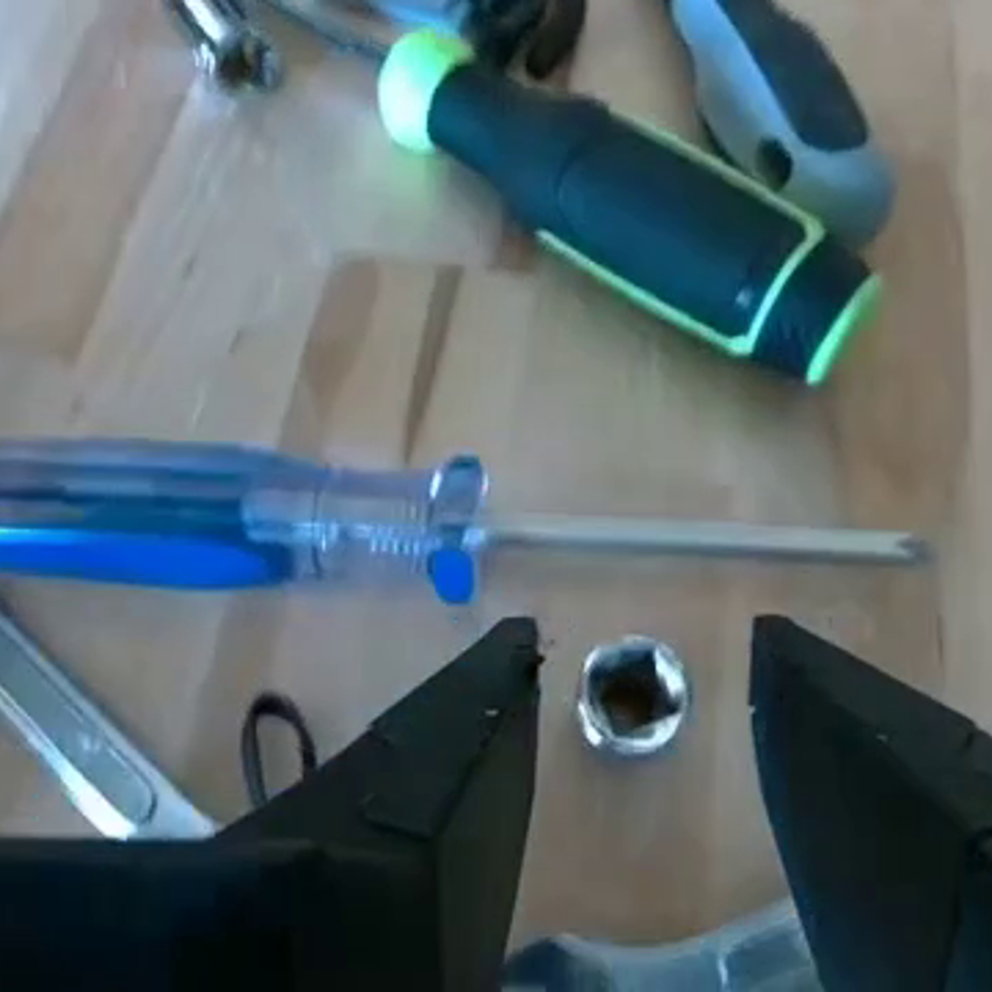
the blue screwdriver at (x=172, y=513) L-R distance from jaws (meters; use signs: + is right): -0.075
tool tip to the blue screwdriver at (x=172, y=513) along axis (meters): 0.037
